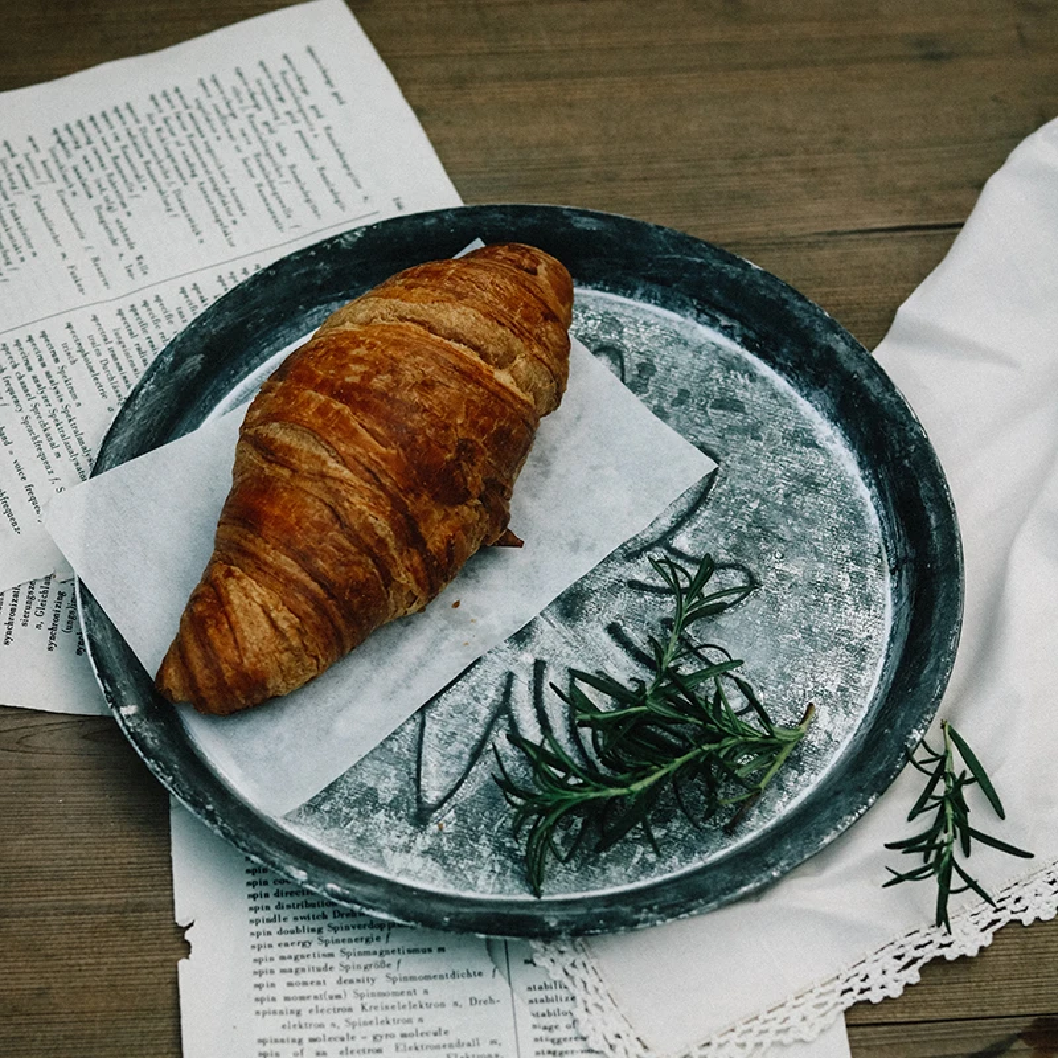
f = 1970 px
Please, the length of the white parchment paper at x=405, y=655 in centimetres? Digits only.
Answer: 20.5
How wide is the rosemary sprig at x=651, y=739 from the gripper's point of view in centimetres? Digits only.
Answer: 6.7
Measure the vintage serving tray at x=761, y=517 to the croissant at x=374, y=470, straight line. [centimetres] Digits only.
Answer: 14.3
